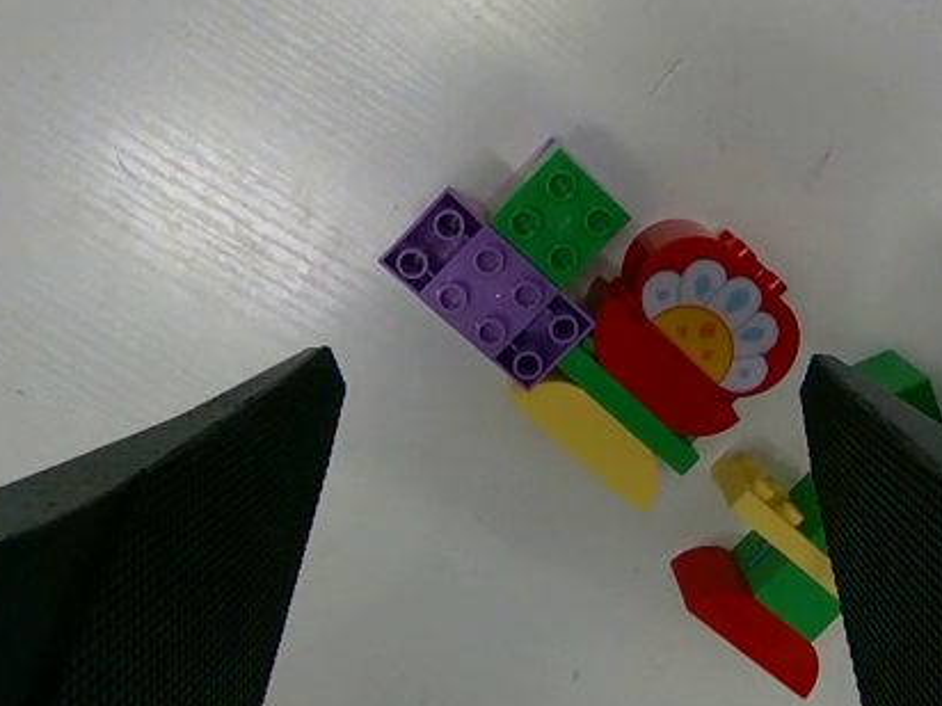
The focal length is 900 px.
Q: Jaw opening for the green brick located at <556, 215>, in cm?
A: 3.3 cm
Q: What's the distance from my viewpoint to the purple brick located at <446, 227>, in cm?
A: 27.5 cm
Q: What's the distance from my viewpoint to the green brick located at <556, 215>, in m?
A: 0.275 m
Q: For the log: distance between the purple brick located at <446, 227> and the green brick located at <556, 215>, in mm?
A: 34 mm
